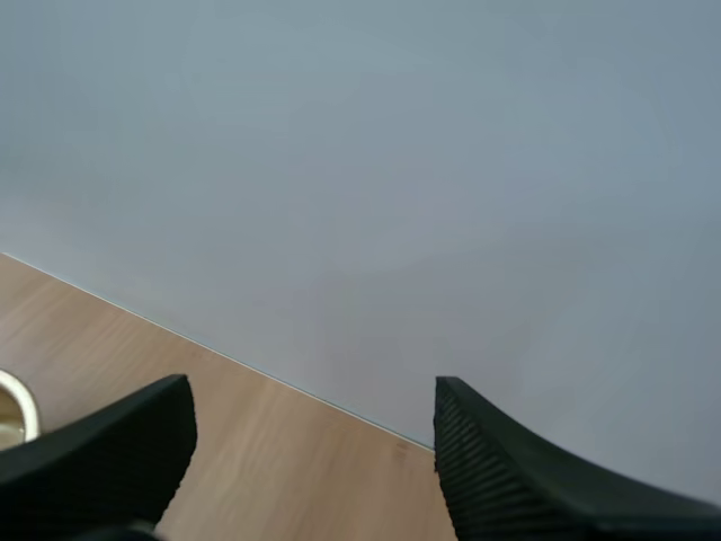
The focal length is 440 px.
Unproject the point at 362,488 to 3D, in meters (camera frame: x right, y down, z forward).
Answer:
(-0.001, 0.171, 0.347)

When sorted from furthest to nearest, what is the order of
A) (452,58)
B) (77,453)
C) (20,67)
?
(20,67), (452,58), (77,453)

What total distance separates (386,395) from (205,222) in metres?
0.180

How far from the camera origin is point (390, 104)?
0.154 m

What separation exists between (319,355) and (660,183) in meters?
0.246

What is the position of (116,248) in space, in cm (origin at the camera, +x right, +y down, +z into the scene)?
(-19.3, -2.1, 33.9)

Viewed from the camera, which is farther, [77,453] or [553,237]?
[553,237]

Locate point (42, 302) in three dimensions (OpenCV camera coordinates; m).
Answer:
(-0.335, 0.029, 0.451)

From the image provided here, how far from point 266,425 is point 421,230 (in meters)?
0.264

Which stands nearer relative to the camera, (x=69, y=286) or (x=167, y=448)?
(x=167, y=448)

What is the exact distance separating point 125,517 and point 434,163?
13.9 cm

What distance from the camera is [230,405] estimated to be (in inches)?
15.31

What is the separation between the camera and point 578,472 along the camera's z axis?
6.7 cm

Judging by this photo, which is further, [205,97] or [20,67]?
[20,67]

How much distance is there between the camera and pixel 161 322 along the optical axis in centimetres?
42.7

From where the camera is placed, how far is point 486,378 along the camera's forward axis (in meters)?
0.256

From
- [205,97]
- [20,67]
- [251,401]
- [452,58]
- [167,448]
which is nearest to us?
[167,448]

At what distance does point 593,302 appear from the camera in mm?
180

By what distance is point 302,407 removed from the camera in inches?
15.31

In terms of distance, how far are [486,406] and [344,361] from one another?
0.229 metres

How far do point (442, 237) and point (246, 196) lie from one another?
0.103 meters

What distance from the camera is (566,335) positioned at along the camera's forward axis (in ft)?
0.658

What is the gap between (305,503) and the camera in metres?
0.340
